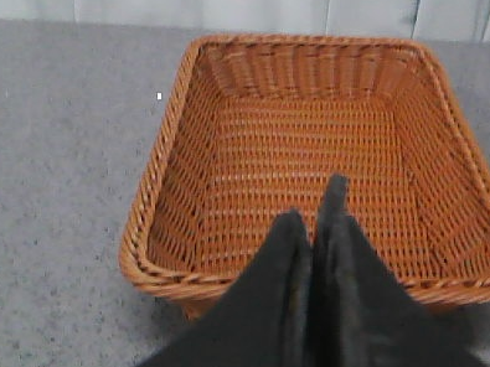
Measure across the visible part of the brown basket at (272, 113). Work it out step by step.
Real span ≈ 24.4 cm
Edges: (143, 177), (487, 168)
Apparent span = √((487 − 143)² + (177 − 168)²) = 344 px
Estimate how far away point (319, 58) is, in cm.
62.0
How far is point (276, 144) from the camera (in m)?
0.550
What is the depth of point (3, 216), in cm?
46.9
